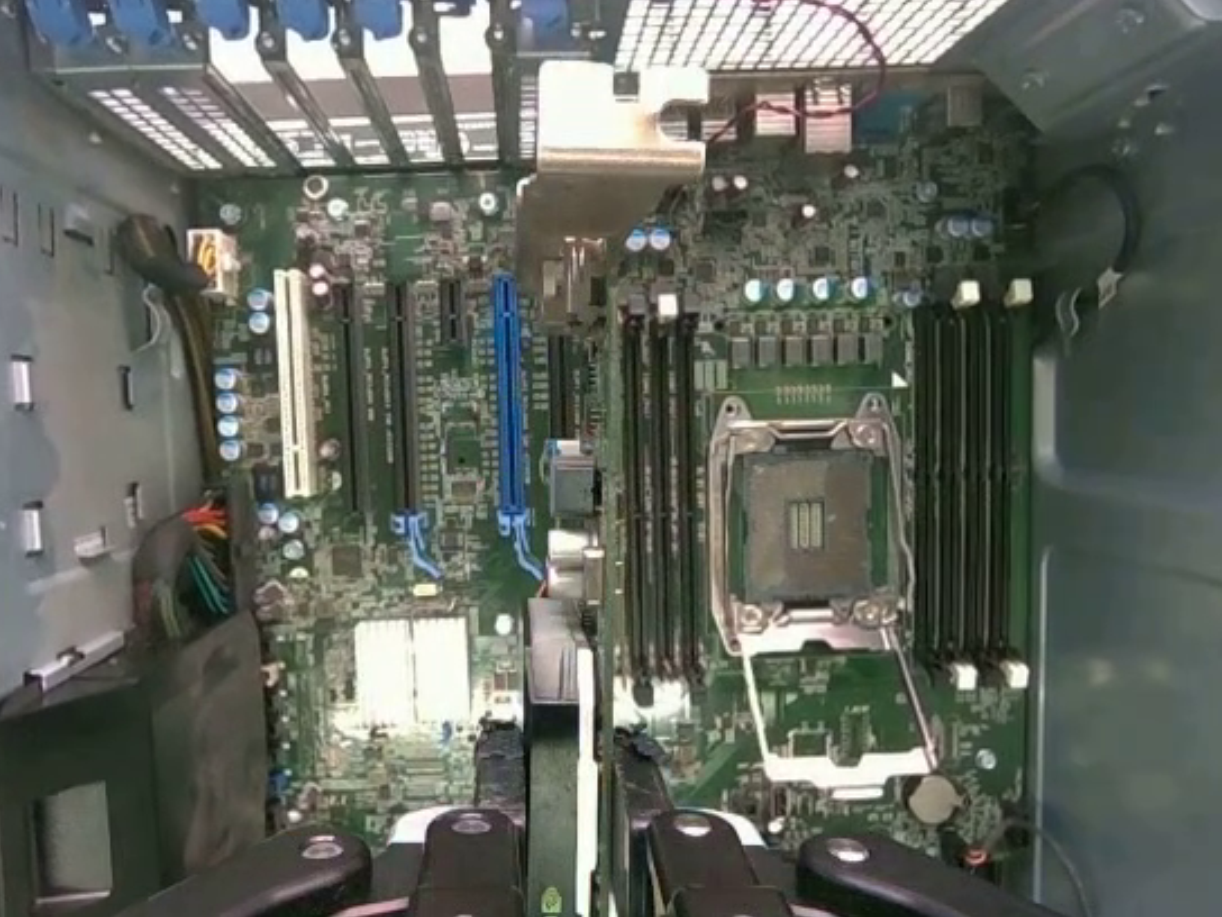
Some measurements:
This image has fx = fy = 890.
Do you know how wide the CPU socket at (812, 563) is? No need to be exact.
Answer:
The width across the CPU socket at (812, 563) works out to 0.08 m.
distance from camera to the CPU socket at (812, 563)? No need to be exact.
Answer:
Seen from the camera, the CPU socket at (812, 563) lies at a depth of 0.35 m.
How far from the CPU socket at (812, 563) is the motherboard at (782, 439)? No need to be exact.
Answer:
The vector from the motherboard at (782, 439) to the CPU socket at (812, 563) has a length of 0.05 m.
